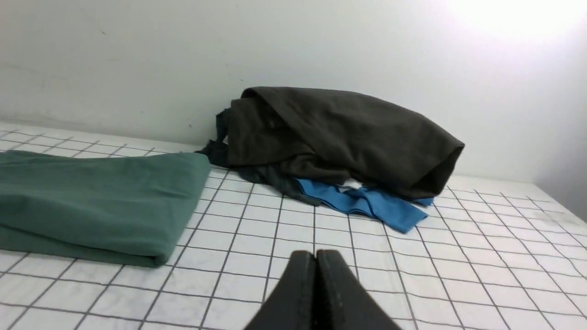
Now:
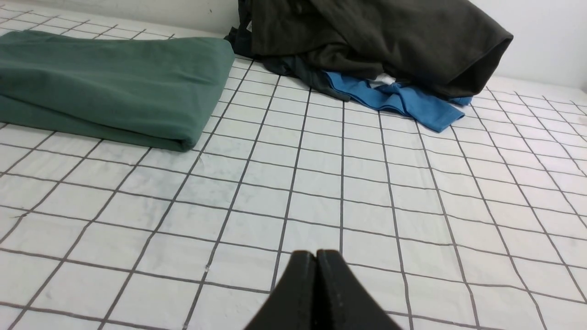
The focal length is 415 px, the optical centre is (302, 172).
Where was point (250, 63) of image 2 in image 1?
[226, 172]
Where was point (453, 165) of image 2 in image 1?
[420, 267]
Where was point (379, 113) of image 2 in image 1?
[349, 217]
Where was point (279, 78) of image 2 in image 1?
[253, 185]
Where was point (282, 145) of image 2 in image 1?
[255, 254]
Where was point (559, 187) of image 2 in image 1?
[521, 283]
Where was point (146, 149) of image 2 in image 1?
[119, 267]
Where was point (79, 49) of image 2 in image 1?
[60, 169]
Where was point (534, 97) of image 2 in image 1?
[492, 194]
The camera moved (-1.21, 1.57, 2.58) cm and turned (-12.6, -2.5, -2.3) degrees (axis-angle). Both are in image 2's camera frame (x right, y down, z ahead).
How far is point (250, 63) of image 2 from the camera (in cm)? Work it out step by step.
Same point in image 1: (226, 172)
Lens distortion: small
Without the rotation = (226, 172) rotated by (12.6, 2.5, 2.3) degrees = (245, 77)
Parallax in y = 77 − 63 = 14 px
Pixels from centre = 77 − 172 = -95 px
Depth = (focal length × move down − pixels from centre × move ahead) / parallax = (415 × 1.57 − (-95) × 2.58) / 14 = (651.55 − (-245.1)) / 14 = 896.65 / 14 = 64.0 cm
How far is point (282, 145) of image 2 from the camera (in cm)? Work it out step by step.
Same point in image 1: (255, 254)
Lens distortion: small
Without the rotation = (255, 254) rotated by (12.6, 2.5, 2.3) degrees = (273, 160)
Parallax in y = 160 − 145 = 15 px
Pixels from centre = 160 − 172 = -12 px
Depth = (focal length × move down − pixels from centre × move ahead) / parallax = (415 × 1.57 − (-12) × 2.58) / 15 = (651.55 − (-30.96)) / 15 = 682.51 / 15 = 45.5 cm
